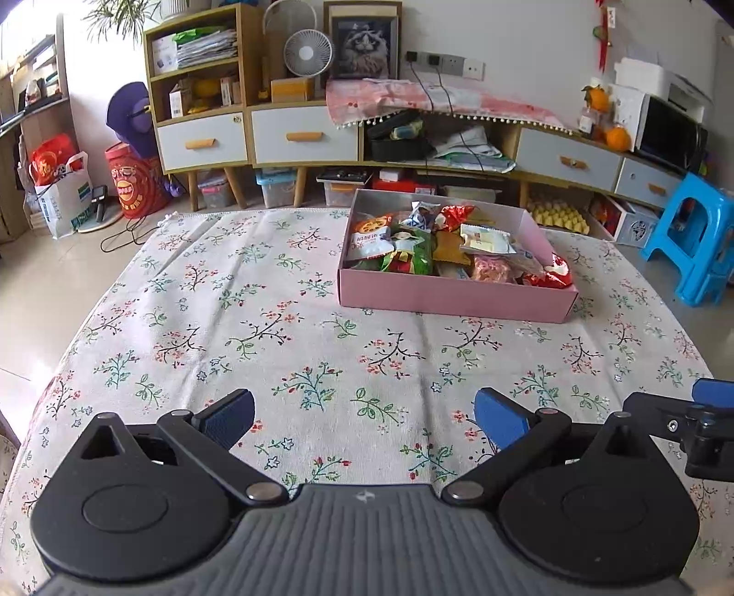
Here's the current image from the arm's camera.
Report the point-to-point distance between the surface at <104, 250> and the surface at <536, 316>. [cm]
145.3 cm

What's the spatial distance between the surface at <429, 217> and the surface at <485, 81>? [cm]
109.8 cm

Can you estimate how far the surface at <108, 205> is from the surface at <488, 274>? [cm]
170.2 cm

